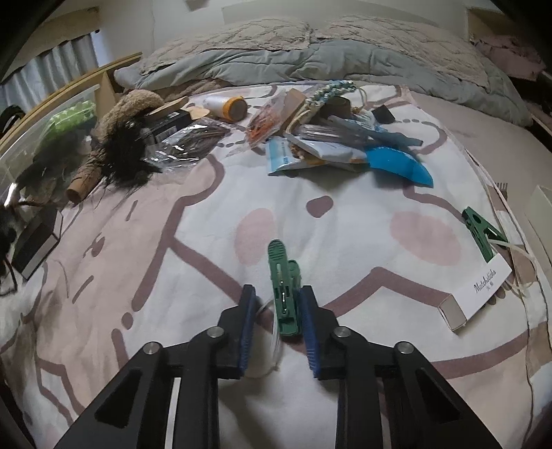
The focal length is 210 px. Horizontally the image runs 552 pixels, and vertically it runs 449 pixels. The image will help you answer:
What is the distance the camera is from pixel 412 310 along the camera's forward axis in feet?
0.327

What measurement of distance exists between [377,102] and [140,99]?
403mm

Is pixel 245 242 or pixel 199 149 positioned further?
pixel 199 149

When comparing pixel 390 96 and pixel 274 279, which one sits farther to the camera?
pixel 390 96

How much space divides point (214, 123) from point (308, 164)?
0.627 ft

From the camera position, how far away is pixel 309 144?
6.68 inches

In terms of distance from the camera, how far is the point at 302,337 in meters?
0.103

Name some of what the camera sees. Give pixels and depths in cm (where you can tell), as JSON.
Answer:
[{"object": "green clothes peg", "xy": [284, 287], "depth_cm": 10.9}, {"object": "white matchstick box", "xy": [480, 290]}, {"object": "clear bin", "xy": [45, 138]}, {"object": "orange cap", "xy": [226, 105], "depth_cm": 28.8}]

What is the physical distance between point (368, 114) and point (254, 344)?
0.302m

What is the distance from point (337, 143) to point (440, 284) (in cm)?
15.0

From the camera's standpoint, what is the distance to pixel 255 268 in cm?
13.3

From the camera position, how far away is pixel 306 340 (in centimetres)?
8.2

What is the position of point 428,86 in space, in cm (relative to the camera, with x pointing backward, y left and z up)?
(-41.2, -47.4, 47.7)

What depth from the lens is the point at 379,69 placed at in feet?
1.471

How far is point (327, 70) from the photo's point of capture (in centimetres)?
48.8

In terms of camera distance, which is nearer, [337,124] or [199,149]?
[337,124]

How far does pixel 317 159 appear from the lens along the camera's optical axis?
7.14 inches

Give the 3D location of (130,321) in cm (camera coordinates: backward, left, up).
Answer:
(-11.4, 10.1, -5.7)
